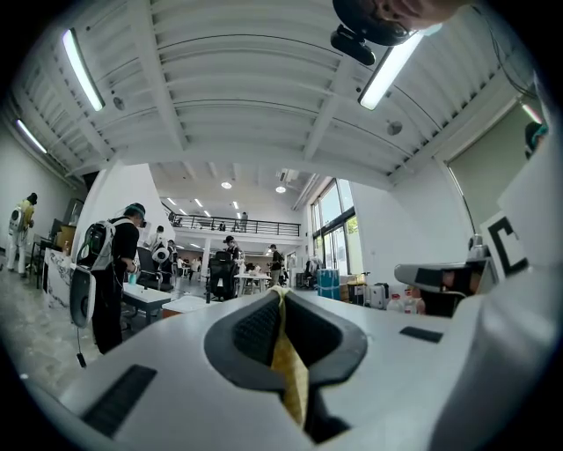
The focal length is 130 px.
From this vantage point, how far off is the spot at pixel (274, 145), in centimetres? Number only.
191.5
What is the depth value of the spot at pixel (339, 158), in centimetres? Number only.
209.0
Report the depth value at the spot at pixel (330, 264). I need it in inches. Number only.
210.5
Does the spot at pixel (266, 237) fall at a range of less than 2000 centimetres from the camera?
yes
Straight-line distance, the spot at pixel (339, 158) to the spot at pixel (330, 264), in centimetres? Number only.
447.0
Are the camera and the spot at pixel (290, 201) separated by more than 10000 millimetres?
no
